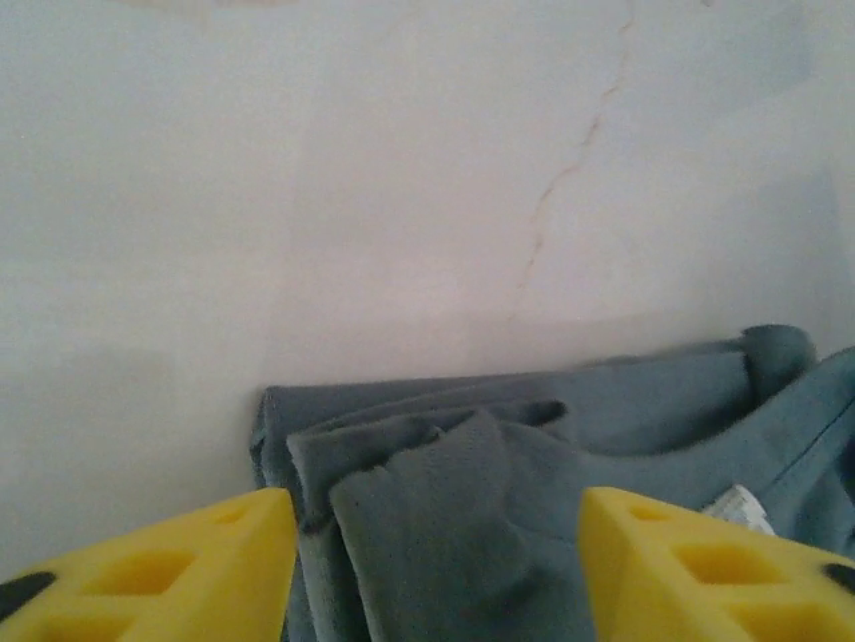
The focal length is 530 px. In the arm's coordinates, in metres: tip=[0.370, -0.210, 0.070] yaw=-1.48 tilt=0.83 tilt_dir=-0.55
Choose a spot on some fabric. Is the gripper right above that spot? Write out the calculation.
Fabric: at (434, 488)
Spot straight below the gripper: (413, 509)
Gap right in the picture ≈ 0.005 m
Gap up in the picture ≈ 0.004 m
Picture right, in the arm's axes = (cos(yaw), sin(yaw)) = (cos(-1.48), sin(-1.48)) = (0.091, -0.996)
Picture up, in the arm's axes = (-sin(yaw), cos(yaw)) = (0.996, 0.091)
Move = gap right × picture right + gap up × picture up = 0.005 × (0.091, -0.996) + 0.004 × (0.996, 0.091) = (0.004, -0.005) m
Goal = tip + move = (0.370, -0.210) + (0.004, -0.005) = (0.374, -0.215) m
Distance to move = √(0.004² + (-0.005)²) = 0.006 m
Lined up (within 0.02 m)? 0.006 < 0.02, so yes
